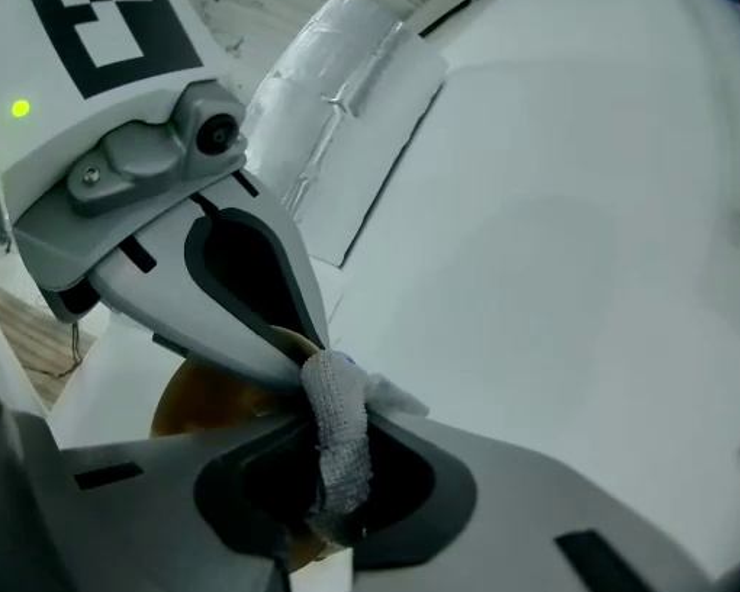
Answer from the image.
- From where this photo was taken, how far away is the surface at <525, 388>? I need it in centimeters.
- 18.2 cm.
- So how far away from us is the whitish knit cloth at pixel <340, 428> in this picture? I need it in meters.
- 0.081 m.
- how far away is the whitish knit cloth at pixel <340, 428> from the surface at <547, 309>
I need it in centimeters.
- 22.3 cm.
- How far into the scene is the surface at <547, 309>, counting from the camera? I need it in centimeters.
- 19.0 cm.
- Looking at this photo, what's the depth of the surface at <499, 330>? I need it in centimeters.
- 22.3 cm.
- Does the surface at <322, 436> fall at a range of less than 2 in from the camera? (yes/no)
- No.
